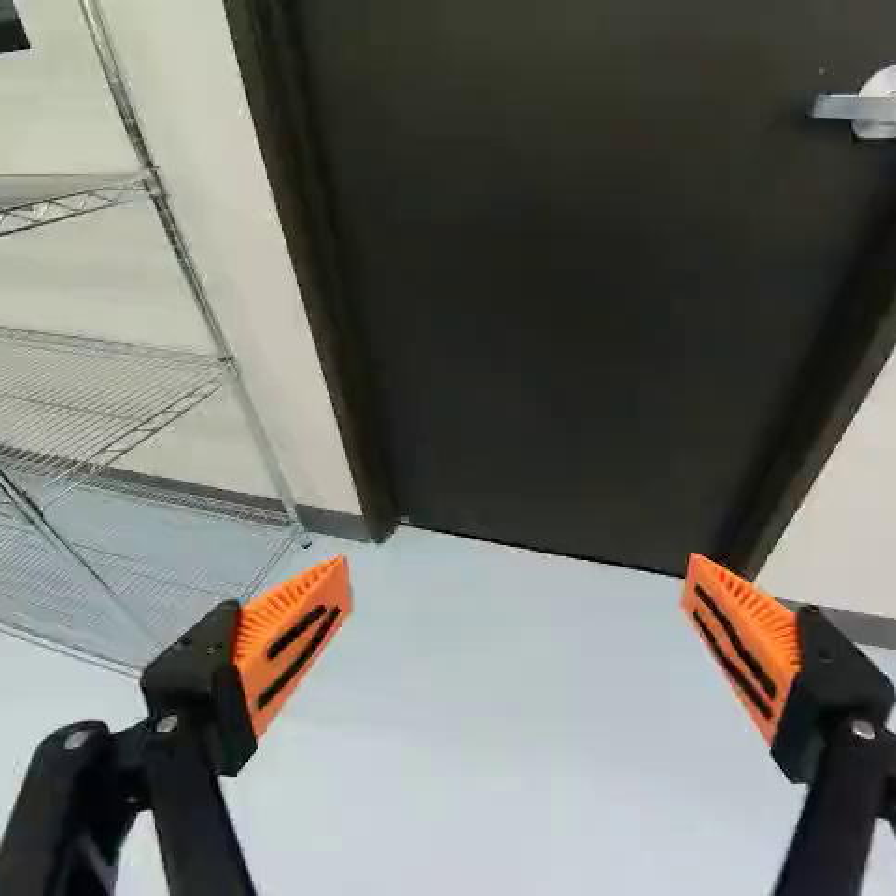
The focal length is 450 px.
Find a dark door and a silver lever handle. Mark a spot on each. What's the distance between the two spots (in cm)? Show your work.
Dark door: pixel (549, 282), depth ≈ 81.6 cm
Silver lever handle: pixel (872, 103), depth ≈ 53.4 cm
Difference across the image ≈ 39.2 cm
Depth difference = 81.6 - 53.4 = 28.2 cm
Total distance = sqrt(difference across the image^2 + depth difference^2) = sqrt(39.2^2 + 28.2^2) = 48.3 cm
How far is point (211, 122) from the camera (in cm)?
74.8
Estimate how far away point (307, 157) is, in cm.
74.9
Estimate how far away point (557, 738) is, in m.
0.881
